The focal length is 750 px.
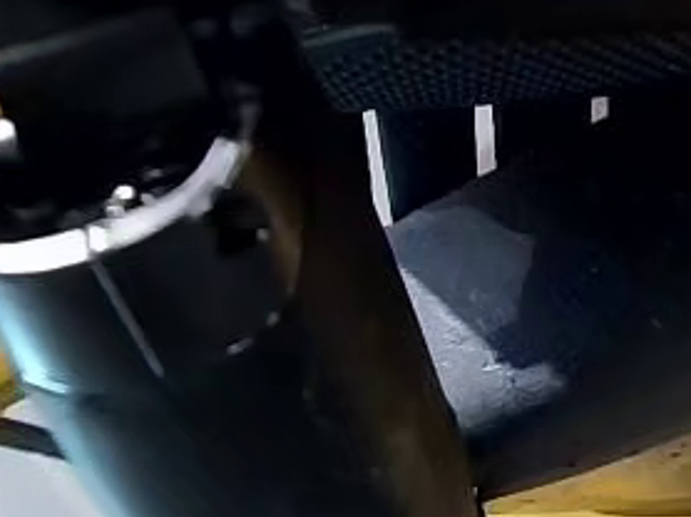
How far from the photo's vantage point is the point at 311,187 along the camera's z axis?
6.4 centimetres

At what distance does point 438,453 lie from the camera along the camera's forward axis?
0.248 feet

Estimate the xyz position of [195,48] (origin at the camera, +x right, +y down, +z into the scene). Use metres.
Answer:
(-0.011, -0.015, 0.062)

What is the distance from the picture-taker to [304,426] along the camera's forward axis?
0.06 m

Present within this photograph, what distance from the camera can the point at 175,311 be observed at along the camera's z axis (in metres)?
0.06

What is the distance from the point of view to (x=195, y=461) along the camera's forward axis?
0.212ft

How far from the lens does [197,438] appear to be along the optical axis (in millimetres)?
64

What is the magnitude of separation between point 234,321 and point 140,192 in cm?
1.2

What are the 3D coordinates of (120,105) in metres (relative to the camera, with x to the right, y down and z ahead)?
(-0.017, -0.011, 0.062)

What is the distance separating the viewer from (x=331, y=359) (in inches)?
2.52

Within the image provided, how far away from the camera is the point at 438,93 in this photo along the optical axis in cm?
6.8

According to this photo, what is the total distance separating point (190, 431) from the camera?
0.06m

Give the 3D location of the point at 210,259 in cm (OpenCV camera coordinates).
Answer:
(-1.0, 0.0, 5.8)
